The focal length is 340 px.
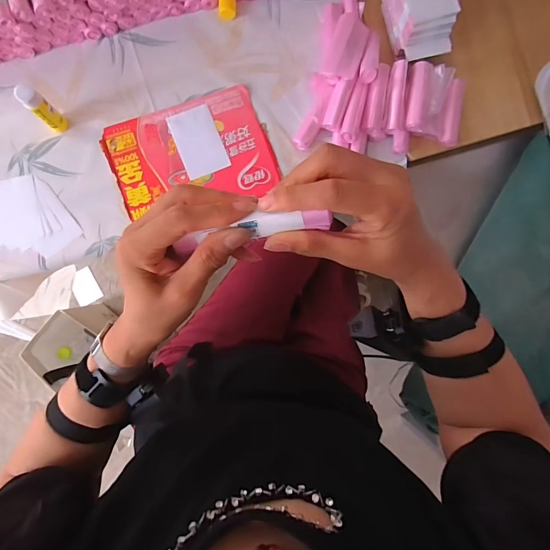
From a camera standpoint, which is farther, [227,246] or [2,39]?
[2,39]

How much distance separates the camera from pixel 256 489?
0.241 m

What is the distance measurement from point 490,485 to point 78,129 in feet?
2.373

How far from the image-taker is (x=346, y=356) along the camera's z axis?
23.88 inches

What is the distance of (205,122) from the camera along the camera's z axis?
0.602 meters

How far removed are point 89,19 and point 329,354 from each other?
69.9cm

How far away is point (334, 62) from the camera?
582 mm

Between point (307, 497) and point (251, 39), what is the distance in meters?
0.716

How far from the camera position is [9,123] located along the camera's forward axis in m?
0.551

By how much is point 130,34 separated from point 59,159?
26.4cm

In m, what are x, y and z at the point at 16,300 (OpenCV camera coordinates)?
(-0.484, 0.047, 0.604)

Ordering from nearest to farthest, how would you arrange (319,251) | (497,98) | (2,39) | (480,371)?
(319,251), (480,371), (2,39), (497,98)

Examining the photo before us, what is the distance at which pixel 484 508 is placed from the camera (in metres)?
0.242

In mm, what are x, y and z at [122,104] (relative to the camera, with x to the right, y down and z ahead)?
(-277, -311, 584)

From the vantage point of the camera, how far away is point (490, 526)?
22.7 cm

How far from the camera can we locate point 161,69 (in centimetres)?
59.7

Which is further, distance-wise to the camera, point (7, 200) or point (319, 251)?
point (7, 200)

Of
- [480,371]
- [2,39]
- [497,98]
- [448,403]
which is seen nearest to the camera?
[480,371]

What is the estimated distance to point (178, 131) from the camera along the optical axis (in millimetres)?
596

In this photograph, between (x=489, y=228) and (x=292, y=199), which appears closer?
(x=292, y=199)

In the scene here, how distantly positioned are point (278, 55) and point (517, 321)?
0.647 metres

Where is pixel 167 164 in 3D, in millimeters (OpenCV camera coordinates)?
(-196, -200, 592)

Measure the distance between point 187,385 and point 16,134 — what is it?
0.529m
